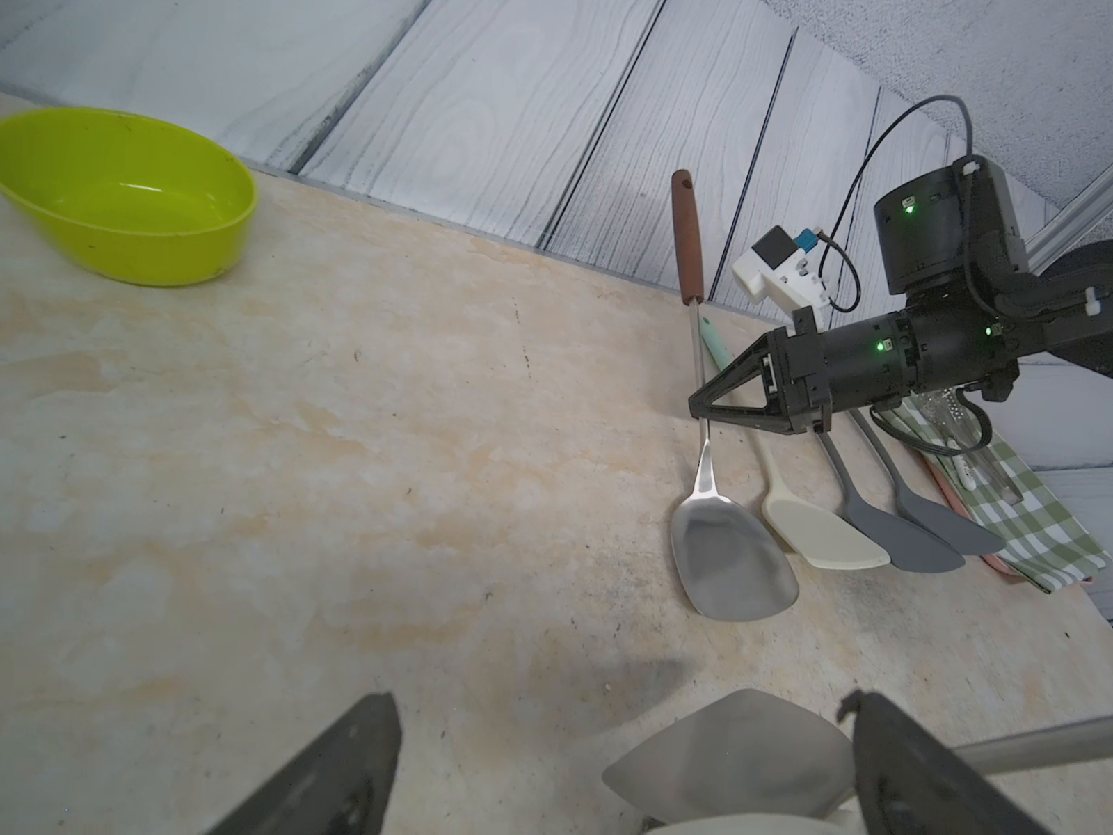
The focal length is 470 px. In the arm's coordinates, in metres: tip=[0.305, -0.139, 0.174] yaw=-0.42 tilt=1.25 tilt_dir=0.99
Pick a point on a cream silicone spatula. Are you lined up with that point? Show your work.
Cream silicone spatula: pixel (821, 534)
Spot straight below the gripper: (451, 809)
Offset right in the image ≈ 0.248 m
Offset up in the image ≈ 0.176 m
Image right, in the arm's axes = (cos(yaw), sin(yaw)) = (cos(-0.42), sin(-0.42)) = (0.913, -0.408)
Image up, in the arm's axes = (-sin(yaw), cos(yaw)) = (0.408, 0.913)
Move = offset right * image right + offset up * image up = 0.248 * (0.913, -0.408) + 0.176 * (0.408, 0.913) = (0.298, 0.060) m
New position = tip + move = (0.305, -0.139) + (0.298, 0.060) = (0.603, -0.079) m
Distance to move = sqrt(0.298^2 + 0.060^2) = 0.304 m
Lined up (within 0.02 m)? 0.304 >= 0.02, so no
